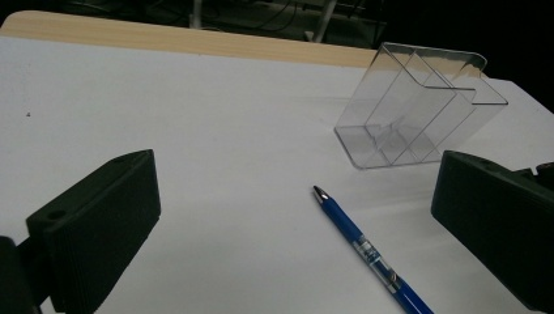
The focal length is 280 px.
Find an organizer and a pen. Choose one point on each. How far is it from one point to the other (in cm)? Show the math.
Organizer: pixel (423, 101), depth ≈ 21.8 cm
Pen: pixel (379, 264), depth ≈ 20.8 cm
Gap in the image plane ≈ 12.8 cm
Depth gap = 21.8 − 20.8 = 1.0 cm
Distance = √(gap in the image plane² + depth gap²) = √(12.8² + 1.0²) = 12.8 cm
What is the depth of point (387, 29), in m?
1.388
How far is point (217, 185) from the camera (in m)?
0.226
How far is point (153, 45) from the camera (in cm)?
35.6
